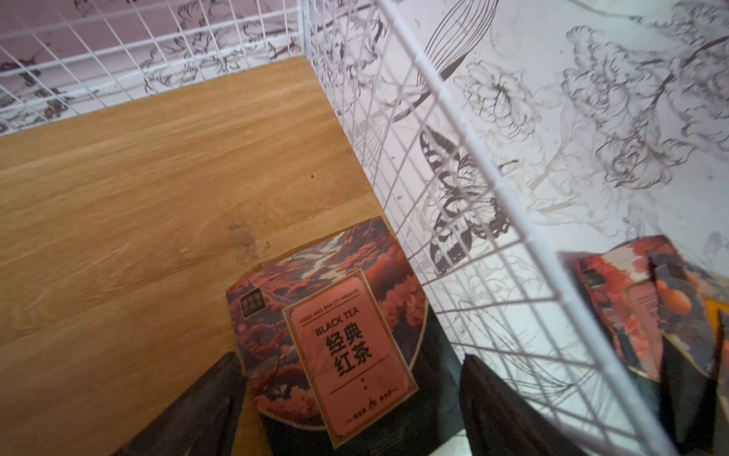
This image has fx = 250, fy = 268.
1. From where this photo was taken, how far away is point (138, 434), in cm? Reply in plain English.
The camera sees point (138, 434) at a depth of 6.0 centimetres.
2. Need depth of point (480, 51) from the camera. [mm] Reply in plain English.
Point (480, 51) has a depth from the camera of 189 millimetres.
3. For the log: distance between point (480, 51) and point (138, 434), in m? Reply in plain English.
Point (480, 51) and point (138, 434) sit about 0.256 metres from each other.
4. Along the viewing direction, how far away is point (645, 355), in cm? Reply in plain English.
The depth of point (645, 355) is 12.8 centimetres.
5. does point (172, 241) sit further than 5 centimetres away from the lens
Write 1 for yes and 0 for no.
1
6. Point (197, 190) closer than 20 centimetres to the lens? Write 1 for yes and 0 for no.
1
